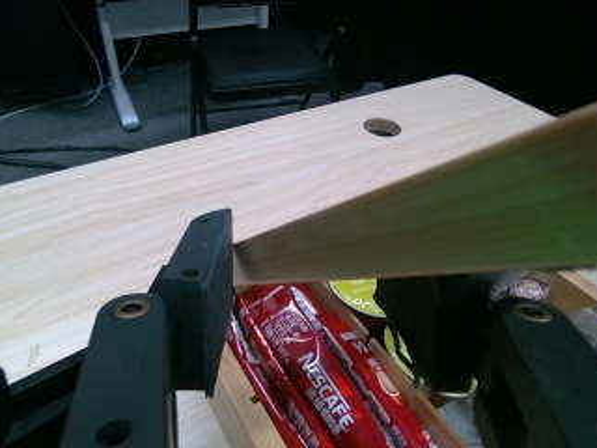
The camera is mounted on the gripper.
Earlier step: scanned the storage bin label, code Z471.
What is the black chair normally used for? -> Sitting on
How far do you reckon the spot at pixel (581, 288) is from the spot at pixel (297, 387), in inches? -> 7.4 inches
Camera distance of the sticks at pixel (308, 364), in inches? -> 7.8 inches
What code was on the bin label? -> Z471
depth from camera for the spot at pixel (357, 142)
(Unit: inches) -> 20.1 inches
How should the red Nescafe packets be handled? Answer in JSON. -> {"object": "red Nescafe packets", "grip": "gentle", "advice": "Avoid squeezing hard or puncturing the wrapper"}
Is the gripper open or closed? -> Open
